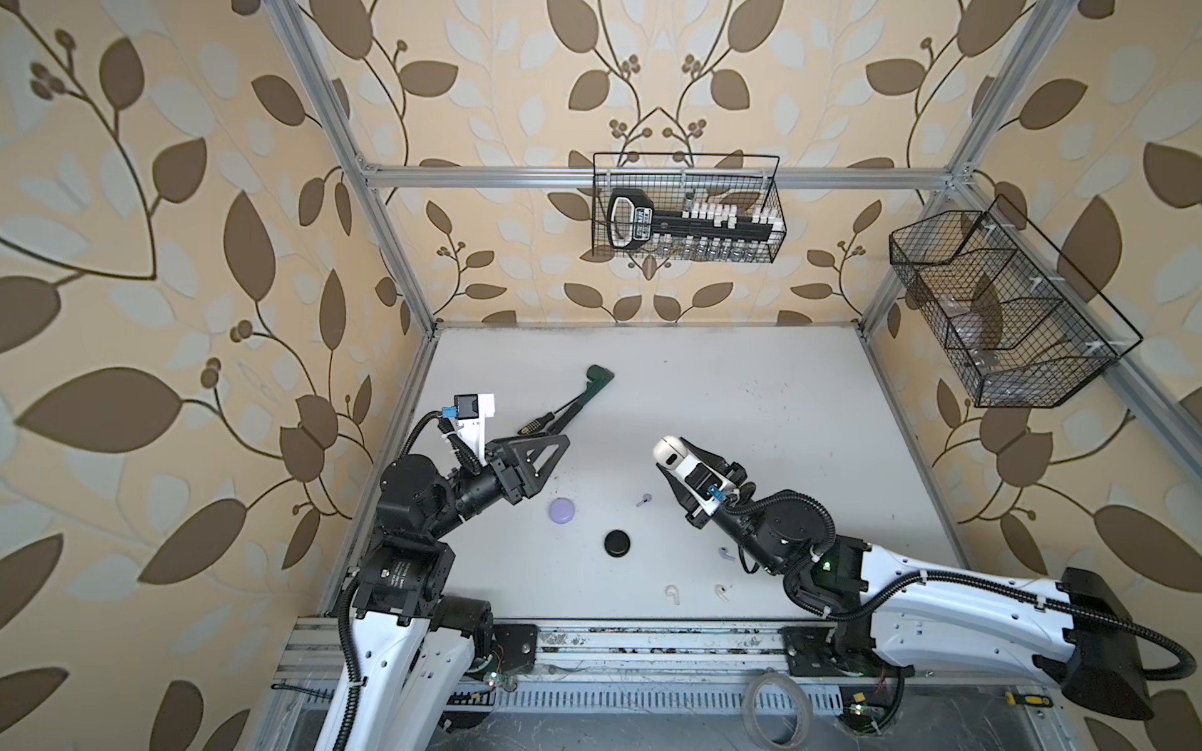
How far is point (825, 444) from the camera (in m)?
1.00
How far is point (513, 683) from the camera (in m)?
0.71
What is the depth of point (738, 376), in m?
1.12
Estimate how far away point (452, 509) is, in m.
0.54
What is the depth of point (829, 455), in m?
0.98
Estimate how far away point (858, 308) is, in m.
1.23
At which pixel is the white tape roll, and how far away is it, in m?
(749, 694), 0.678 m
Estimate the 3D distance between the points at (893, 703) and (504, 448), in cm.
70.3
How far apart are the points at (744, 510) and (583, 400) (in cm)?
54.6
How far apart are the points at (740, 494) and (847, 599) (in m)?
0.17
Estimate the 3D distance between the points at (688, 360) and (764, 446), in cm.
28.6
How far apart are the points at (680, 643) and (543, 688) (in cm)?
22.9
